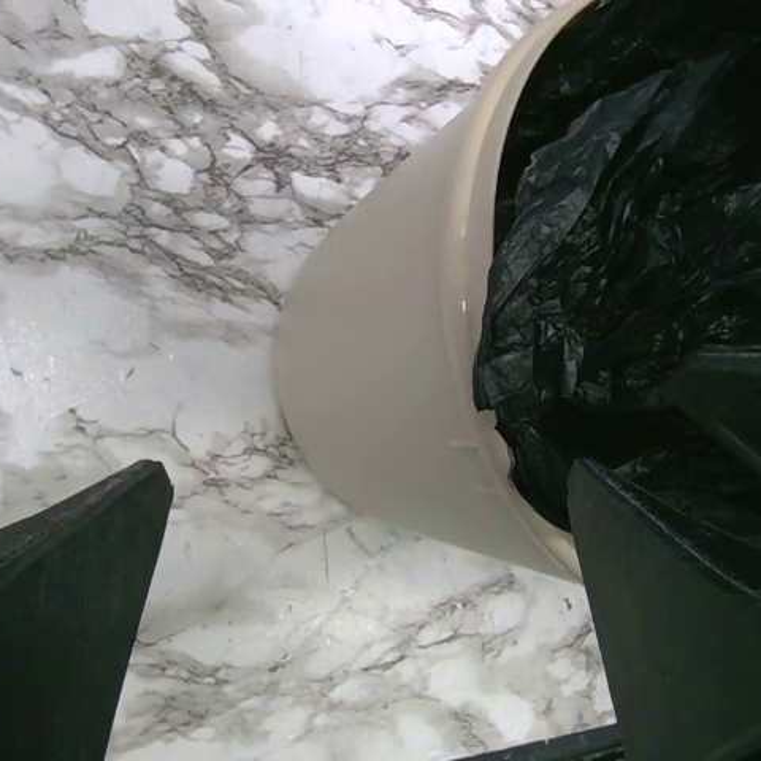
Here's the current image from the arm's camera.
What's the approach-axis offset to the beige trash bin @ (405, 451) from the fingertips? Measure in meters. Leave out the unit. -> 0.072
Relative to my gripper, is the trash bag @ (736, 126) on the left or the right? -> right
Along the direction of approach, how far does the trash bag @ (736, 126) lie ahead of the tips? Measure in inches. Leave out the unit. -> 3.9
